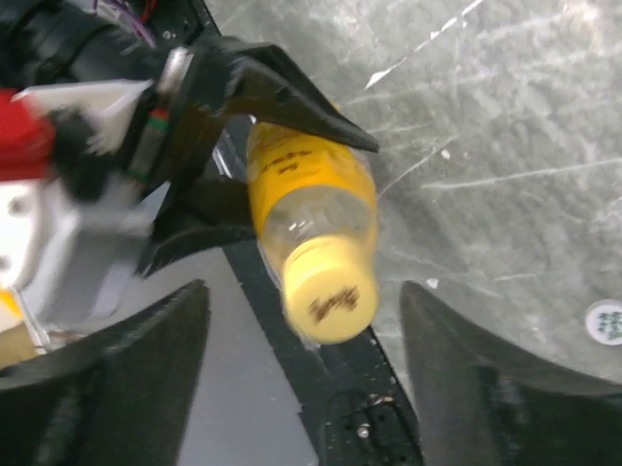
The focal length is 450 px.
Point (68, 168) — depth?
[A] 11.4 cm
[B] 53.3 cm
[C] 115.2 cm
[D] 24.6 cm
[A]
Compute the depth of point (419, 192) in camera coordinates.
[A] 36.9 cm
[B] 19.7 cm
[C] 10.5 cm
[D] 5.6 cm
[A]
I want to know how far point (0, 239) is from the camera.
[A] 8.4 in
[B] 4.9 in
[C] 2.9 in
[B]
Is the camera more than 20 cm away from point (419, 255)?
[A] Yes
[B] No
[A]
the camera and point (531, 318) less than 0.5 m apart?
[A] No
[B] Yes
[B]
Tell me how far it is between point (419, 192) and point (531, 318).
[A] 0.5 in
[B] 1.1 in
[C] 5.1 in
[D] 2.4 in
[C]
